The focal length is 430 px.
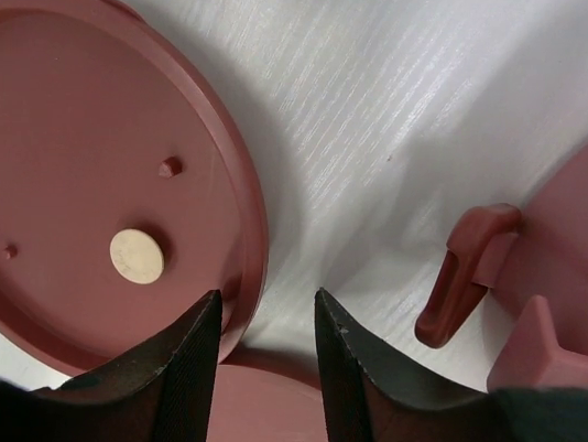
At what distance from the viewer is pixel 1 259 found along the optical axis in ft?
0.565

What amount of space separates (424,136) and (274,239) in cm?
5.7

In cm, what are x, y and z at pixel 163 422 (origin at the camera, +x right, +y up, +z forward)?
(-2.1, -3.2, 6.6)

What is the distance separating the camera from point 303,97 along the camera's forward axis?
0.125m

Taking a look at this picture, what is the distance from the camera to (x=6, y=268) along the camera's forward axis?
17.3 cm

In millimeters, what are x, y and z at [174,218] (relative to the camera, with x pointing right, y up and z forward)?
(-40, 1, 142)

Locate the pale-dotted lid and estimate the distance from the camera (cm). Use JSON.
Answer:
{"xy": [88, 178], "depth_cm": 14.6}

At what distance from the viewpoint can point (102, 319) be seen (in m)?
0.171

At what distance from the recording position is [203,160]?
131mm

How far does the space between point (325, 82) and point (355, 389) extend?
82mm

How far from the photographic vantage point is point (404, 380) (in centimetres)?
7.8

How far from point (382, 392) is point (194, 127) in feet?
0.301

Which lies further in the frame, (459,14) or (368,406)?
(459,14)

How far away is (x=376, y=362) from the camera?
0.088 metres

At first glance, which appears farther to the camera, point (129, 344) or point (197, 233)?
point (129, 344)

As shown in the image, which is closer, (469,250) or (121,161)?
(469,250)

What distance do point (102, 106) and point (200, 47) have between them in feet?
0.120

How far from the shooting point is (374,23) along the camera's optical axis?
0.114 meters
